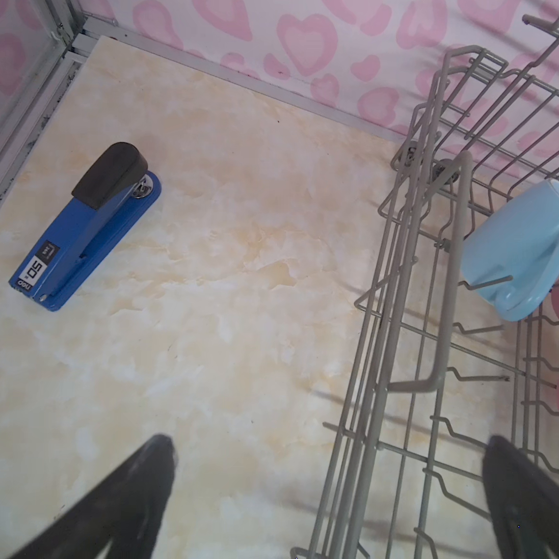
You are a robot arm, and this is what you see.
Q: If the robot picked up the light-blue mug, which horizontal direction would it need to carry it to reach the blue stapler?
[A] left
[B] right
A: [A] left
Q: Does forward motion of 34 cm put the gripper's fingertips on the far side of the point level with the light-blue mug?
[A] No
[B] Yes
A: [B] Yes
